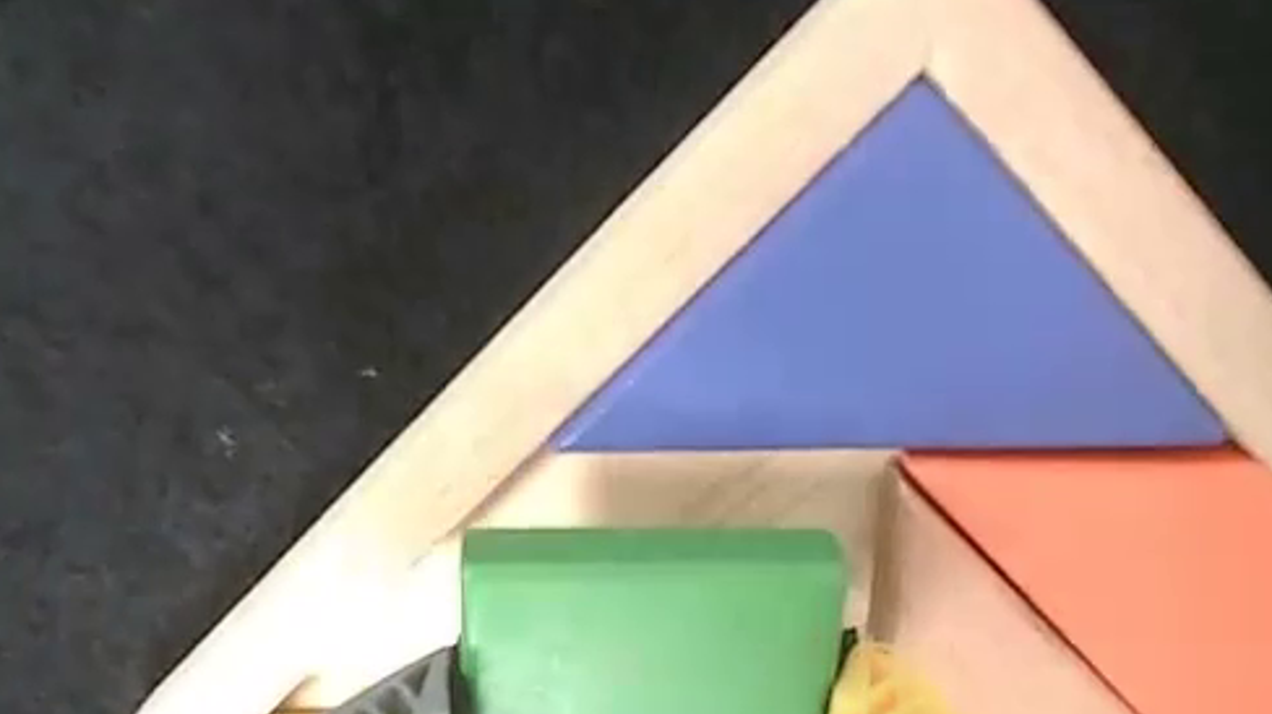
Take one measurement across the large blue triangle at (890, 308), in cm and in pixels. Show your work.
True size ≈ 3.3 cm
Endpoints: (890, 105), (890, 446)
Size in the image = 446 - 105 = 341 px
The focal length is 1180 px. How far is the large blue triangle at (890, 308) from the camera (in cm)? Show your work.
Depth = focal length · true size / size in the image = 1180 · 3.3 / 341 = 11.4 cm
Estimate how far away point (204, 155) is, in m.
0.113
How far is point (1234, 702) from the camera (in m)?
0.133
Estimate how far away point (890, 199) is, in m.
0.109
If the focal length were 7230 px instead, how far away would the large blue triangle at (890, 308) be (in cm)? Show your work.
Depth = focal length · true size / size in the image = 7230 · 3.3 / 341 = 70.0 cm
